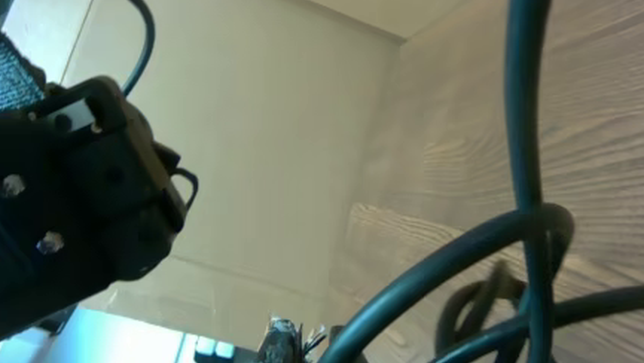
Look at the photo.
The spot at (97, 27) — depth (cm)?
102.4 cm

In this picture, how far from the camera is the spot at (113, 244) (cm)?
16.5 cm

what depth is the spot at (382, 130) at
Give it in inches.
39.6 in

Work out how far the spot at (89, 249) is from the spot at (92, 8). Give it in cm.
103.7 cm

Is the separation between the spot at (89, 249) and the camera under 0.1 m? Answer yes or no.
No

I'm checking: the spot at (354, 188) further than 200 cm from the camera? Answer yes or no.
No

